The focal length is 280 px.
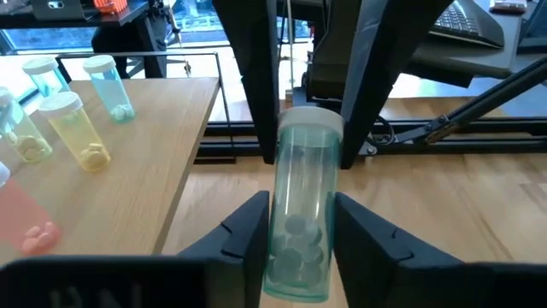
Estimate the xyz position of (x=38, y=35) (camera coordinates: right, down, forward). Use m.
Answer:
(-2.353, -1.208, 2.723)

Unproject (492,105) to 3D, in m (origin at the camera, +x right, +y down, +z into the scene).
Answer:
(0.314, -0.074, 0.396)

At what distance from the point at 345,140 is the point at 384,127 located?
1.303 feet

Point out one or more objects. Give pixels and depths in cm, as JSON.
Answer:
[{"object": "teal medicine bottle", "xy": [301, 197], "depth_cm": 9.8}]

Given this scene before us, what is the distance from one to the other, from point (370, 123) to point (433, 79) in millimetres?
613

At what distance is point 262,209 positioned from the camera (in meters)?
0.09

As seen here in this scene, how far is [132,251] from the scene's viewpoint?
6.96 inches

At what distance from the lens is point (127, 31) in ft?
5.71

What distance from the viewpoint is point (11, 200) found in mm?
154

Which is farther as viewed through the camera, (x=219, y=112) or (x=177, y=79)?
(x=219, y=112)

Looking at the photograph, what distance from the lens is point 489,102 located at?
1.296 feet

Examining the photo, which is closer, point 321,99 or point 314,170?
point 314,170

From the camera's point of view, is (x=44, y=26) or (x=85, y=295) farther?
(x=44, y=26)

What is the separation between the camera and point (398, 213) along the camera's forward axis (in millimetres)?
369

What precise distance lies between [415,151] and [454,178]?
6.9cm

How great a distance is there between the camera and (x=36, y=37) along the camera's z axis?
2.73 meters

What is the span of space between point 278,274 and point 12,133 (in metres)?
0.26

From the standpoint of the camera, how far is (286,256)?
9.3 centimetres
